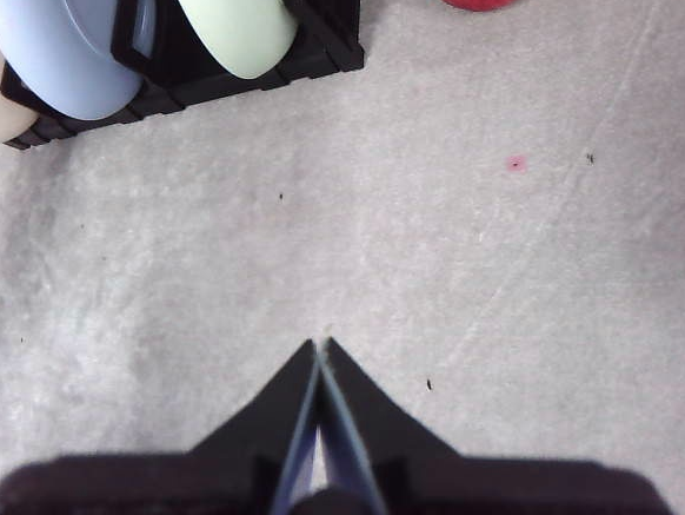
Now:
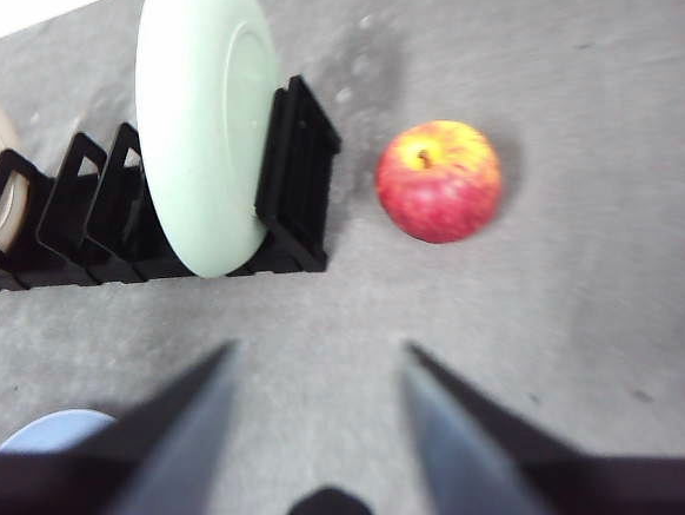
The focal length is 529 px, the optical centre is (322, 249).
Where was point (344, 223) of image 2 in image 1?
[380, 11]
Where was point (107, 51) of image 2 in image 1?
out of view
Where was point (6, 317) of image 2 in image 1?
[60, 165]
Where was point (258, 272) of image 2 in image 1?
[293, 81]
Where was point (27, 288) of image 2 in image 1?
[74, 133]
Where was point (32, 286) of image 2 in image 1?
[79, 132]
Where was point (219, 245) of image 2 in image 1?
[246, 31]
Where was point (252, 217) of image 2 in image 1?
[279, 3]
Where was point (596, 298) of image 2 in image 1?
[664, 43]
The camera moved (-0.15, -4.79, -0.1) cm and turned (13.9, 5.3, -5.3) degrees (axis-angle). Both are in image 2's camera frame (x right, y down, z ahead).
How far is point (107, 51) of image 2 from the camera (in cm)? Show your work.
Same point in image 1: out of view, so can't triangulate
Depth by eye ≈ 64.7 cm
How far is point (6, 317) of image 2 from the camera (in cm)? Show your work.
Same point in image 1: (60, 165)
Lens distortion: small
Without the rotation = (60, 165) rotated by (-13.9, -5.3, 5.3) degrees = (4, 266)
Parallax in y = 266 − 317 = -51 px
Pixels from centre = 266 − 249 = 17 px
Depth = (focal length × move down − pixels from centre × move ahead) / parallax = (529 × (-4.79) − 17 × (-0.1)) / (-51) = (-2533.91 − (-1.7)) / (-51) = -2532.21 / (-51) = 49.7 cm
